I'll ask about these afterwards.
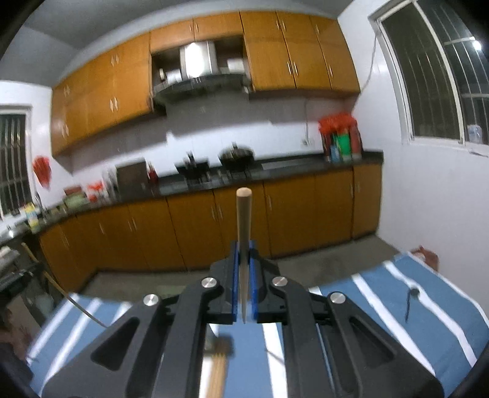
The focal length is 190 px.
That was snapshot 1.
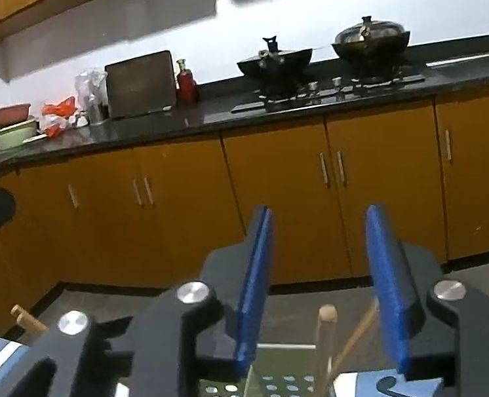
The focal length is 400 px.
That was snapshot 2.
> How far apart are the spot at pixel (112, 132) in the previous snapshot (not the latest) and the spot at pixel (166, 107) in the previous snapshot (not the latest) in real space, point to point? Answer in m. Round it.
0.7 meters
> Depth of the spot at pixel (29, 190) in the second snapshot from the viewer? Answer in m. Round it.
1.8 meters
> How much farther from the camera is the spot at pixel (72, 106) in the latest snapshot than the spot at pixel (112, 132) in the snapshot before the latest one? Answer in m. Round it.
0.6 meters
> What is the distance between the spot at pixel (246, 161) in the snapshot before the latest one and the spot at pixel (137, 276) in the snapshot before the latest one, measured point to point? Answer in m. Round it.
1.5 meters
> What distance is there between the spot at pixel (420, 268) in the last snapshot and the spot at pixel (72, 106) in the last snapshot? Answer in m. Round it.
2.4 meters
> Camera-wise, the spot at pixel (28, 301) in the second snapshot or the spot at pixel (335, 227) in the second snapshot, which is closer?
the spot at pixel (335, 227) in the second snapshot
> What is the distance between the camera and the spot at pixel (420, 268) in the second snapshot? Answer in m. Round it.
0.1 meters
